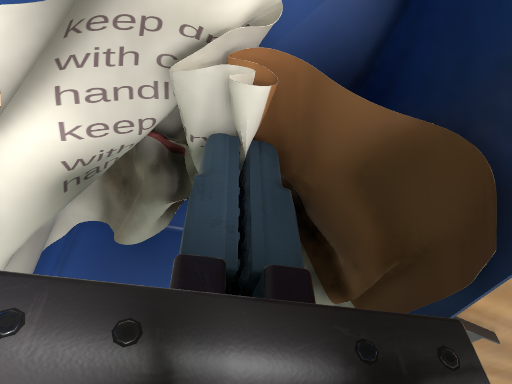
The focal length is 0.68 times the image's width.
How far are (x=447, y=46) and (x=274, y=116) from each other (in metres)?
0.068

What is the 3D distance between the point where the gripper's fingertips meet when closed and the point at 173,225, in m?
0.138

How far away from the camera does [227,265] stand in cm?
8.1

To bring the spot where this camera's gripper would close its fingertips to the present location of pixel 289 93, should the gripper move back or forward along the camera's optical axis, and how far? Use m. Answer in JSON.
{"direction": "back", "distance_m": 0.025}

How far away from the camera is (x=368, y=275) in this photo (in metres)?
0.119

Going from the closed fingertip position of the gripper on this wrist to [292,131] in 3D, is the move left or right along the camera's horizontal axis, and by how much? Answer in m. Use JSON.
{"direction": "right", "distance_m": 0.020}

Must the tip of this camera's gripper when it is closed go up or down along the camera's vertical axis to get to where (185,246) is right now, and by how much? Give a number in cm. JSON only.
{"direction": "down", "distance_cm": 1.8}

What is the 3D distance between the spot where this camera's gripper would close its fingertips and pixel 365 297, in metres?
0.068

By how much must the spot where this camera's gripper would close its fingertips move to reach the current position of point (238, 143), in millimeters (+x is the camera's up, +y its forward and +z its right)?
(10, -16, 3)

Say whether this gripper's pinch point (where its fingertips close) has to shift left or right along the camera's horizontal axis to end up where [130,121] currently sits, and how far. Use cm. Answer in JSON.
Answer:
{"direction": "left", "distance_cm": 3.2}

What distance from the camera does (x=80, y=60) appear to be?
97 millimetres

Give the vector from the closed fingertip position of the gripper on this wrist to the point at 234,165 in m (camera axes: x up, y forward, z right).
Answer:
(0.003, -0.025, 0.002)

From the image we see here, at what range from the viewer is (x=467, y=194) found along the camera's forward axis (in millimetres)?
91

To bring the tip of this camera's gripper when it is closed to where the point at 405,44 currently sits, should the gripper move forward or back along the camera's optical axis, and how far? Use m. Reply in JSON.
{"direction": "forward", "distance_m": 0.018}

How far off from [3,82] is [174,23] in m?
0.060

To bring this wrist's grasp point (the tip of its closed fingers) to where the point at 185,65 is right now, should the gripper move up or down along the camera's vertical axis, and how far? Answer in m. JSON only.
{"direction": "up", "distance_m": 0.030}

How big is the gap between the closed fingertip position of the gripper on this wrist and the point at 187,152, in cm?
3.5

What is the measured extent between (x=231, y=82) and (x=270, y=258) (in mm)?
47

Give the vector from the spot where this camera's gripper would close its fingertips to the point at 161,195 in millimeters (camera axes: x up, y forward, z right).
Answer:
(-7, 18, -31)

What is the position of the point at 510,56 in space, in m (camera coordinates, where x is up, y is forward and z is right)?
(0.038, 0.100, 0.072)
